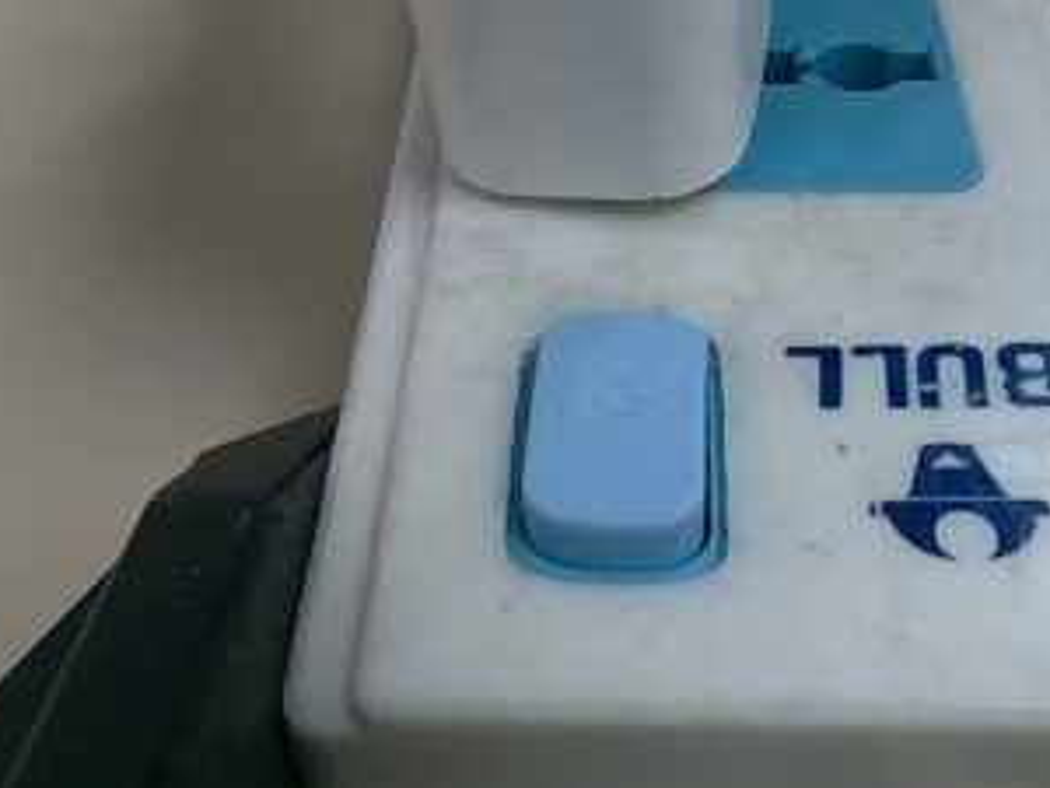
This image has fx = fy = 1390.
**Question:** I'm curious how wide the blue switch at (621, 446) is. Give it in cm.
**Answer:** 1.2 cm

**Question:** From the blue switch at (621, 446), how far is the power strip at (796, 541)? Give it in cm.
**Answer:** 1.2 cm

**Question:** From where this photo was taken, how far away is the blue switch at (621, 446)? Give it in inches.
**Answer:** 3.2 in

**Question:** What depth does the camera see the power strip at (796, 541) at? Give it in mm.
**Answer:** 80 mm

